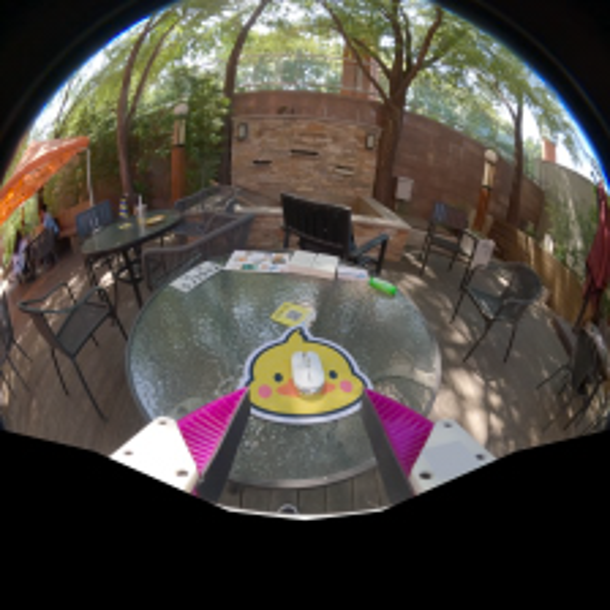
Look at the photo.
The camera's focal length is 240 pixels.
[INFO] sensor-to-spot at pixel 257,232 distance: 2.59 meters
[INFO] sensor-to-spot at pixel 290,385 distance: 0.42 meters
[INFO] est. distance the spot at pixel 325,238 to the spot at pixel 344,208: 0.23 meters
[INFO] direct distance the spot at pixel 464,162–the spot at pixel 270,483: 5.72 meters
[INFO] the spot at pixel 344,208 distance to camera: 1.09 meters
[INFO] depth of the spot at pixel 325,238: 1.28 meters
